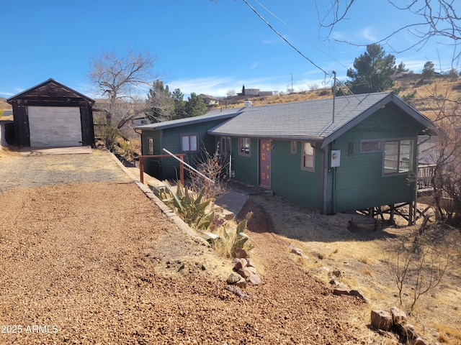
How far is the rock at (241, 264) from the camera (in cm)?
460.2
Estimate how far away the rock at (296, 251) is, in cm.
698.8
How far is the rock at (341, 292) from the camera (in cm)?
429.3
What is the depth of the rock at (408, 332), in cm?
347.6
